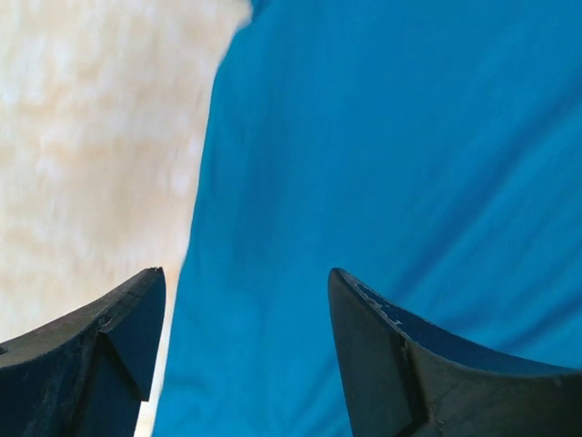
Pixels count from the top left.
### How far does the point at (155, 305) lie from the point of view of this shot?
~12.8 cm

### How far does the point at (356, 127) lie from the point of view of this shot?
~25.9 cm

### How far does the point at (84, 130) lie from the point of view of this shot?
~26.1 cm

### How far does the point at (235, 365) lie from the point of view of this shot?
~27.5 cm

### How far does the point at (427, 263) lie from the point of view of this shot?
~26.8 cm

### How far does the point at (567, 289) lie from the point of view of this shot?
~27.0 cm

